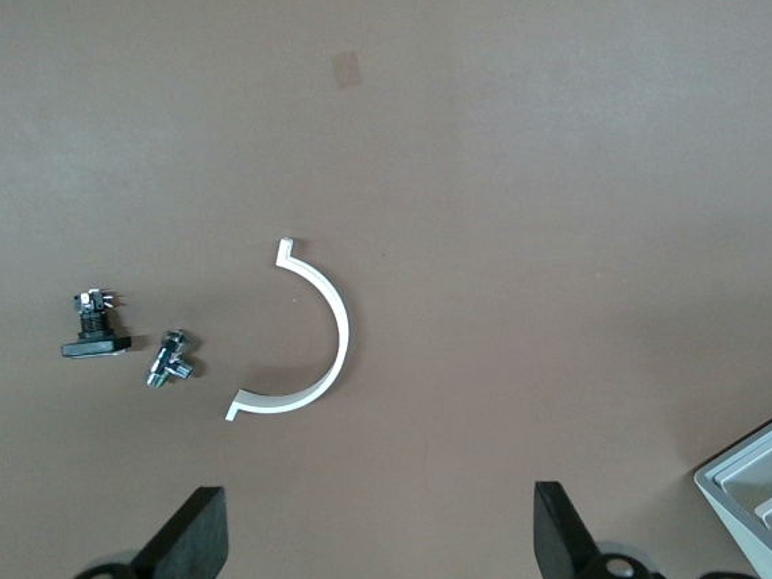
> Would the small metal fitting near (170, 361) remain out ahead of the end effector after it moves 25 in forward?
No
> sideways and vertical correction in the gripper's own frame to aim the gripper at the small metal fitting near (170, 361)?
Left 23.5 cm; down 3.1 cm
